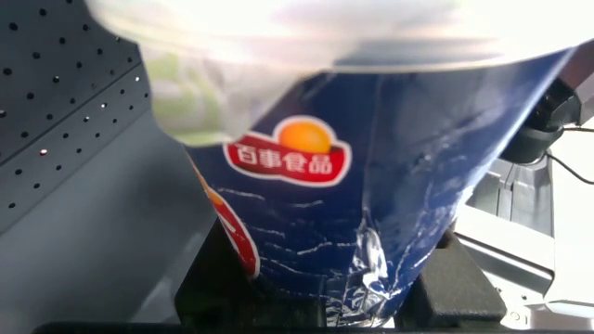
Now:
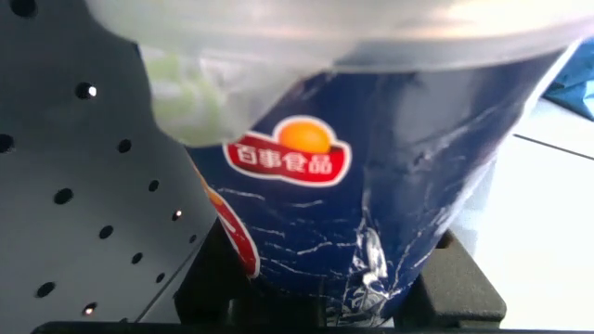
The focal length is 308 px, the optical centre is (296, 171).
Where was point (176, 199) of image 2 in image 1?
[77, 59]
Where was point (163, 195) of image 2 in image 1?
[68, 54]
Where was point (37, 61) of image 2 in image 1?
out of view
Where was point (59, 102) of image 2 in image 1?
out of view
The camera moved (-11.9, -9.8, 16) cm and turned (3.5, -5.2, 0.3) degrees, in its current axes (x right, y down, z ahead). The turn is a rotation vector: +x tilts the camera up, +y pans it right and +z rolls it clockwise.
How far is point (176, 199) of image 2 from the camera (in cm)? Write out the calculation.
Same point in image 1: (77, 59)
Lens distortion: small
Corrected for the turn = (77, 59) rotated by (-3.5, 5.2, -0.3) degrees = (120, 86)
Disparity in y = 86 - 199 = -113 px
Pixels from centre = 86 - 171 = -85 px
Depth = (focal length * move down - pixels from centre * move ahead) / disparity = (308 * (-9.8) - (-85) * 16) / (-113) = (-3018.4 - (-1360)) / (-113) = -1658.4 / (-113) = 14.7 cm
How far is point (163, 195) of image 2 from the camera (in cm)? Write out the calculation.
Same point in image 1: (68, 54)
Lens distortion: small
Corrected for the turn = (68, 54) rotated by (-3.5, 5.2, -0.3) degrees = (112, 82)
Disparity in y = 82 - 195 = -113 px
Pixels from centre = 82 - 171 = -89 px
Depth = (focal length * move down - pixels from centre * move ahead) / disparity = (308 * (-9.8) - (-89) * 16) / (-113) = (-3018.4 - (-1424)) / (-113) = -1594.4 / (-113) = 14.1 cm
